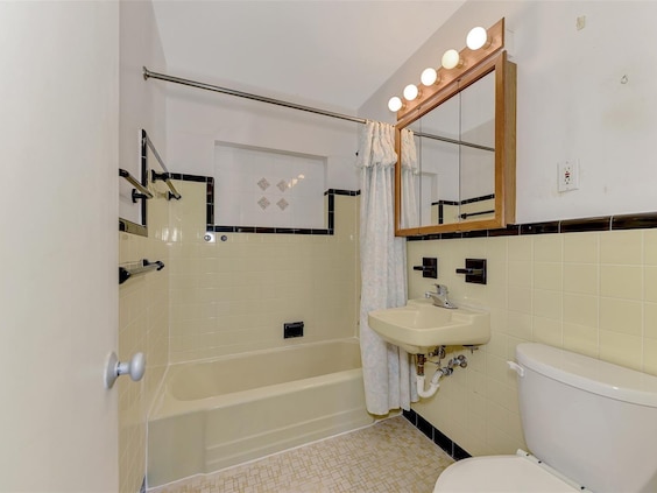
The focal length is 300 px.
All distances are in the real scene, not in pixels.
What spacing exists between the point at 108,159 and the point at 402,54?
188 cm

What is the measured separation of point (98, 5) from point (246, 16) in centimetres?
135

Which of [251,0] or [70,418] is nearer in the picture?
[70,418]

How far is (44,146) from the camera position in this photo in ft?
1.21

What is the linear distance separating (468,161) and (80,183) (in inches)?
58.0

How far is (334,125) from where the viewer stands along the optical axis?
8.21 feet

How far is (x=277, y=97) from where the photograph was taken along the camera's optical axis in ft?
7.72

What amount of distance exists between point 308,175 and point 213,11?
125 centimetres

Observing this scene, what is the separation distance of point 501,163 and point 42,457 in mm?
1489

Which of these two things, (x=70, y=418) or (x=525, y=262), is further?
(x=525, y=262)

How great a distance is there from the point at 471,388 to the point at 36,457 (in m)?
1.56

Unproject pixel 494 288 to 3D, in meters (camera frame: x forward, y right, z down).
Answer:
(1.29, 0.75, 0.19)

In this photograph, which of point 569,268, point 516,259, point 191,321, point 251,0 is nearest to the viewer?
point 569,268

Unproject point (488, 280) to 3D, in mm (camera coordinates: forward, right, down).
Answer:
(1321, 734, 154)

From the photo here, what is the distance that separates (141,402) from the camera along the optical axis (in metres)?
1.35

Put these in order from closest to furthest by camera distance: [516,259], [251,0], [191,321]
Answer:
[516,259] < [251,0] < [191,321]

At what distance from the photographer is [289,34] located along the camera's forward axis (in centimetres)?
171

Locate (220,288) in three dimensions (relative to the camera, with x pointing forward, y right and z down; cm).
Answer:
(222, -78, 31)

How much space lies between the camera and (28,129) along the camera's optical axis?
340mm

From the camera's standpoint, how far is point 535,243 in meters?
1.12

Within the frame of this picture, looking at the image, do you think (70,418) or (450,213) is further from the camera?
(450,213)

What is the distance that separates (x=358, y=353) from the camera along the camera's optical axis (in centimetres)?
245

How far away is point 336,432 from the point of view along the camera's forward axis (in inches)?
69.0
